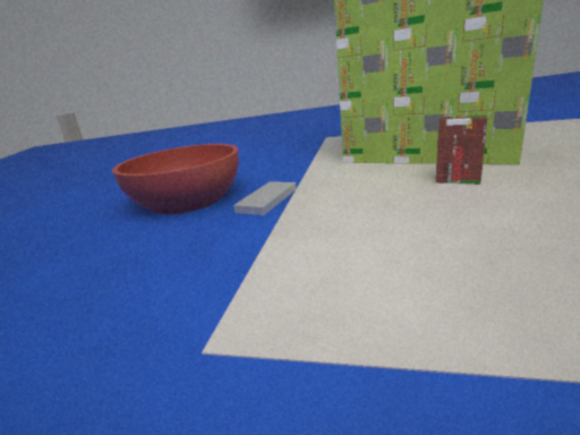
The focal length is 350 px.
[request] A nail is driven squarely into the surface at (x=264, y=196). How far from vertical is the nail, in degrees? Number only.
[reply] 1
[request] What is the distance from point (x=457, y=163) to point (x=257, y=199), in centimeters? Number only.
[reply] 16
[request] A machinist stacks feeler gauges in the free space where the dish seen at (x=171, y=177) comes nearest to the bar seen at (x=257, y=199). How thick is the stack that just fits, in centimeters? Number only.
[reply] 2
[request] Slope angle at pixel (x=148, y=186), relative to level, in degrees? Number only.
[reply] 81
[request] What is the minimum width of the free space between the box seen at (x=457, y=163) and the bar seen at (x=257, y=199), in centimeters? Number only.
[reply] 12
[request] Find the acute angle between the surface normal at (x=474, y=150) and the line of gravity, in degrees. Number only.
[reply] 90
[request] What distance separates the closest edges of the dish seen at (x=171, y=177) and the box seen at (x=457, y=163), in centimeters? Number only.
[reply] 17
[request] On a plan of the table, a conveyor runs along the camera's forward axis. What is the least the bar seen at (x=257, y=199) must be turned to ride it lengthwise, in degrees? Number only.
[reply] 28
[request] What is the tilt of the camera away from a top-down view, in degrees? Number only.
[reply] 67
